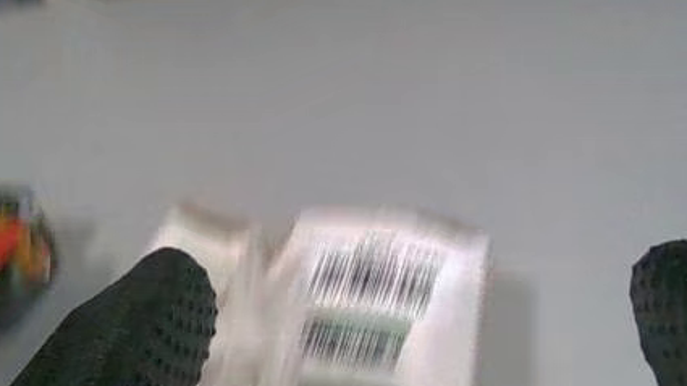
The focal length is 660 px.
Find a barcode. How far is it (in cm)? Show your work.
Position in the image: (338, 343)
Edges: (303, 338), (399, 352)
Apparent span = √((399 - 303)² + (352 - 338)²) = 97 px
Physical span ≈ 2.4 cm
Distance from the camera = focal length × physical span / apparent span = 660 × 2.4 / 97 = 16.3 cm
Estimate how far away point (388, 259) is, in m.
0.181
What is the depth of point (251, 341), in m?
0.164
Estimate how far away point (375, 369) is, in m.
0.151
